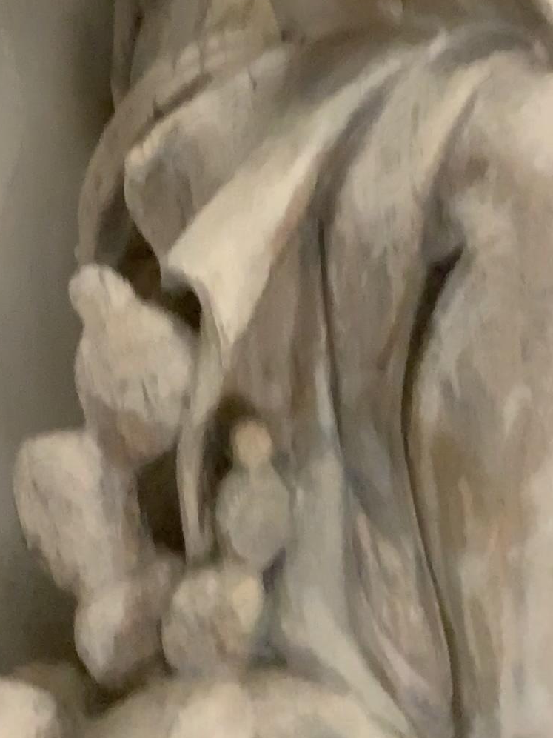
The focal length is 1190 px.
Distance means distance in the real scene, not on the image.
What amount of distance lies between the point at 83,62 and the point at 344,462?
146 centimetres

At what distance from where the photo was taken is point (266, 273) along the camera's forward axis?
1432mm

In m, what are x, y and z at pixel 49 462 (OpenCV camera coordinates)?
(-0.30, 0.12, 1.56)

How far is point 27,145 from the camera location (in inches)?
95.7

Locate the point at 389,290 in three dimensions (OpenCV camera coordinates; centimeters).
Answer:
(14, -10, 145)

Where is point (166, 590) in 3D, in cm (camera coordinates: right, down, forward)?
(-14, 27, 150)

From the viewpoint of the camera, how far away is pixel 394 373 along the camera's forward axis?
1516 mm

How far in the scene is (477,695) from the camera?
159 cm

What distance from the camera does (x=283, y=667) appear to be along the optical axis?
4.89 ft

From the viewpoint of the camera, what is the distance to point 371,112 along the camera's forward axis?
1.49 metres

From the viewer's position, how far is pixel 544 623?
1551mm

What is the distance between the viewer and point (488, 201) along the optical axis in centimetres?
139

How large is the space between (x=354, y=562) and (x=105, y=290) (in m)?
0.49

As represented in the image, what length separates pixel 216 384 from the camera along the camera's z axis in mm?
1447
